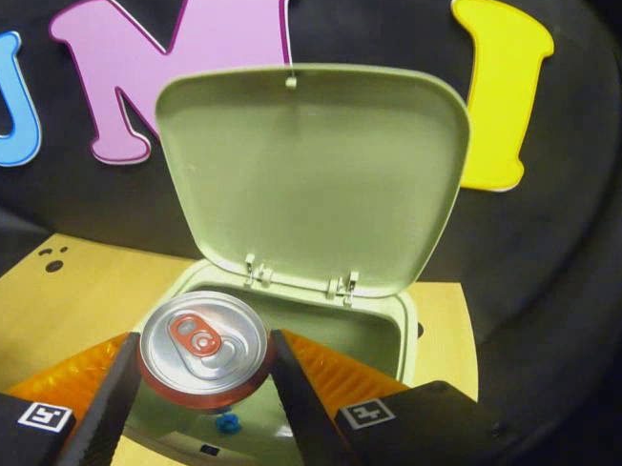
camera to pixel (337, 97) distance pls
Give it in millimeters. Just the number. 144
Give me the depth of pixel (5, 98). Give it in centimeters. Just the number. 27.8
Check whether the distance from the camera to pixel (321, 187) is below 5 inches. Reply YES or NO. NO
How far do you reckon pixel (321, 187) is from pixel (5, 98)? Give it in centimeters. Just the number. 56.0
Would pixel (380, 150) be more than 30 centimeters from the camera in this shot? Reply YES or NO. NO
